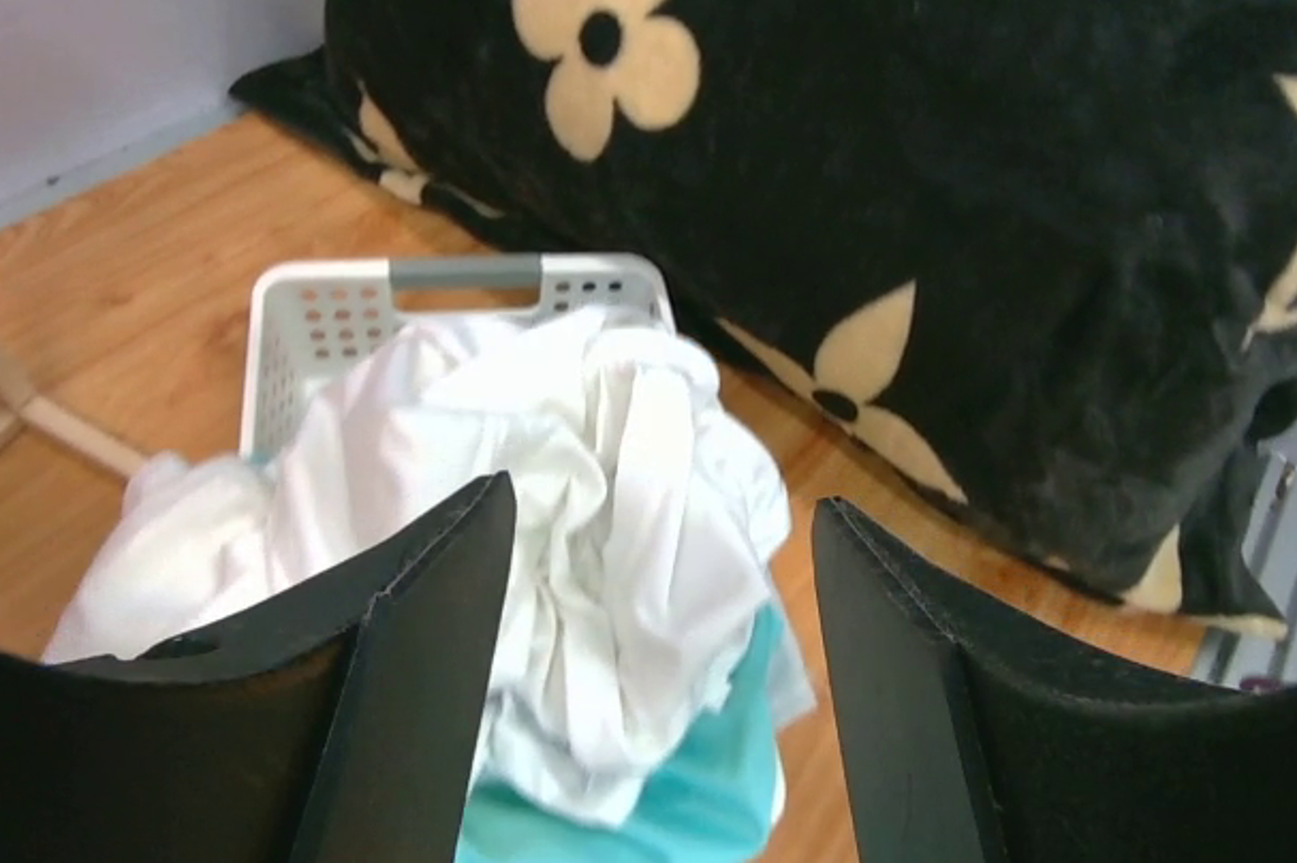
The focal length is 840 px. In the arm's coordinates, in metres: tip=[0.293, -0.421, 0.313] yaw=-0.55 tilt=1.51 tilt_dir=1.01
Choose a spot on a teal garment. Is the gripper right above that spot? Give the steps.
Teal garment: at (697, 825)
Where the gripper would land: (578, 751)
Error right in the picture ≈ 0.047 m
Error up in the picture ≈ -0.017 m
Picture right, in the arm's axes = (cos(yaw), sin(yaw)) = (cos(-0.55), sin(-0.55)) = (0.853, -0.523)
Picture up, in the arm's axes = (-sin(yaw), cos(yaw)) = (0.523, 0.853)
Move = error right · picture right + error up · picture up = 0.047 · (0.853, -0.523) + (-0.017) · (0.523, 0.853) = (0.031, -0.039) m
New position = tip + move = (0.293, -0.421) + (0.031, -0.039) = (0.324, -0.460) m
Length of the move = √(0.031² + (-0.039)²) = 0.050 m
Lined up (within 0.02 m)? 0.050 ≥ 0.02, so no
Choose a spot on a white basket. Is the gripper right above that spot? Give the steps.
White basket: at (321, 317)
Where the gripper would land: (578, 751)
Error right in the picture ≈ -0.151 m
Error up in the picture ≈ 0.223 m
Picture right, in the arm's axes = (cos(yaw), sin(yaw)) = (cos(-0.55), sin(-0.55)) = (0.853, -0.523)
Picture up, in the arm's axes = (-sin(yaw), cos(yaw)) = (0.523, 0.853)
Move = error right · picture right + error up · picture up = -0.151 · (0.853, -0.523) + 0.223 · (0.523, 0.853) = (-0.012, 0.269) m
New position = tip + move = (0.293, -0.421) + (-0.012, 0.269) = (0.281, -0.152) m
Length of the move = √((-0.012)² + 0.269²) = 0.269 m
Lined up (within 0.02 m)? 0.269 ≥ 0.02, so no
